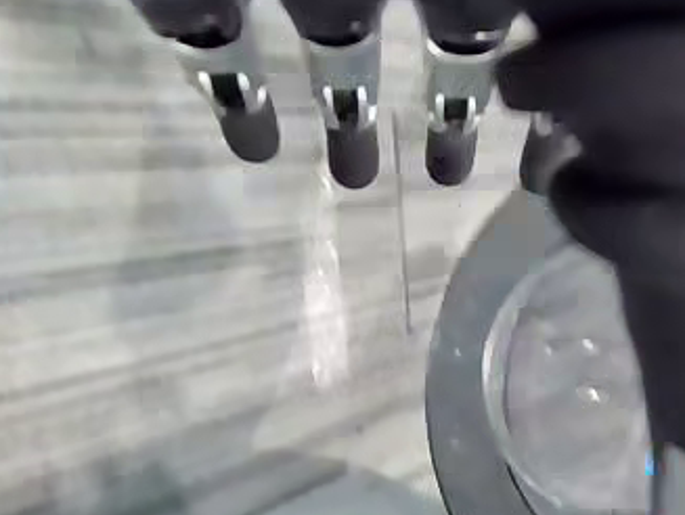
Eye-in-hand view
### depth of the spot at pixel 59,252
63.0cm

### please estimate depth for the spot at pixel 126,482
68.9cm

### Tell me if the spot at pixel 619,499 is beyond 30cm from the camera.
Yes

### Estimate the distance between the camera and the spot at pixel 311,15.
11.6cm

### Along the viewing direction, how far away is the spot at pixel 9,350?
61.3cm

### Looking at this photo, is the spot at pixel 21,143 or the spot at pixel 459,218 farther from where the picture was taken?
The spot at pixel 459,218

